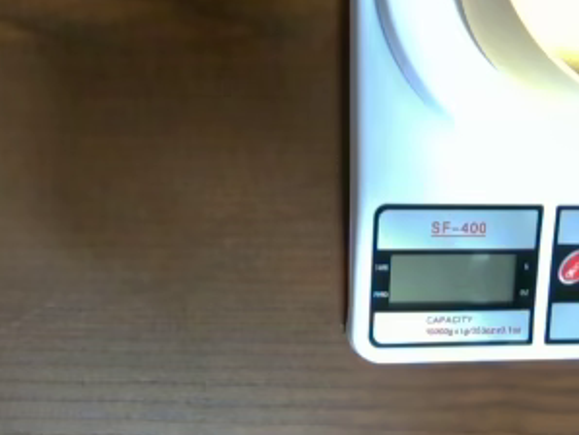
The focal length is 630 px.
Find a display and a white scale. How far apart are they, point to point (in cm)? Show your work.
Display: pixel (463, 276), depth ≈ 24.5 cm
White scale: pixel (541, 206), depth ≈ 24.3 cm
Difference across the image ≈ 4.0 cm
Depth difference = 24.5 − 24.3 = 0.2 cm
Distance = √(difference across the image² + depth difference²) = √(4.0² + 0.2²) = 4.0 cm
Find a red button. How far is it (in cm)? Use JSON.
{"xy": [576, 267], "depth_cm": 24.9}
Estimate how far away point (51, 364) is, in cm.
25.0
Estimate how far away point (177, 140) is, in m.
0.252
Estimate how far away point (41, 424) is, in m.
0.251
